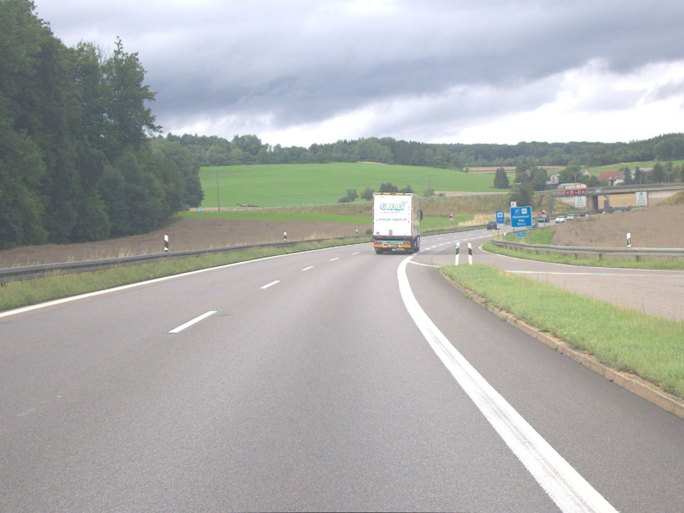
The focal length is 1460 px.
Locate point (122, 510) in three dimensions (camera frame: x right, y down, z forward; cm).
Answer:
(-121, 139, 810)

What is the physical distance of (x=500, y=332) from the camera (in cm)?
2239

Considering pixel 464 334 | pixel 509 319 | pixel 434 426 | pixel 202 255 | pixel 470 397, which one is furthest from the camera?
pixel 202 255

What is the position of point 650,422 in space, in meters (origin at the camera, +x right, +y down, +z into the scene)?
(2.52, 1.35, 11.98)

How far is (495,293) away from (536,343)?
11.8 meters

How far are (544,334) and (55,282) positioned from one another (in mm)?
14784

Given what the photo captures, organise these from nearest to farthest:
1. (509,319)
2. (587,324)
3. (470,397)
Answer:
(470,397) → (587,324) → (509,319)

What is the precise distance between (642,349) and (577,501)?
7361 mm

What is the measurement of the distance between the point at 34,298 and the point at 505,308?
9.75 metres

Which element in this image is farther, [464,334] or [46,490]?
[464,334]

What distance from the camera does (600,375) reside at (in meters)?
15.7

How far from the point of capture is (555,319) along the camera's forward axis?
71.4ft

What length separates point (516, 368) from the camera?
1668 centimetres

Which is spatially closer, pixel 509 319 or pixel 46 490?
pixel 46 490

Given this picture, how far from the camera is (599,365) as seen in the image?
16.5 metres

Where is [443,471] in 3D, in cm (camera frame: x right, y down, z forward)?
(65, 138, 942)

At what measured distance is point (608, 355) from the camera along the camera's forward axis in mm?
16564

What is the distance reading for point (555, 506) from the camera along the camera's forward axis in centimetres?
829

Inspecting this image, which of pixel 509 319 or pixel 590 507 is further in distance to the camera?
pixel 509 319

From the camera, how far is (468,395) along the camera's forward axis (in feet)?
46.0

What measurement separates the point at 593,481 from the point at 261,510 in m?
2.30

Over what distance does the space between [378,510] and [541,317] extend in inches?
595

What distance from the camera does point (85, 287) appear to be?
1391 inches
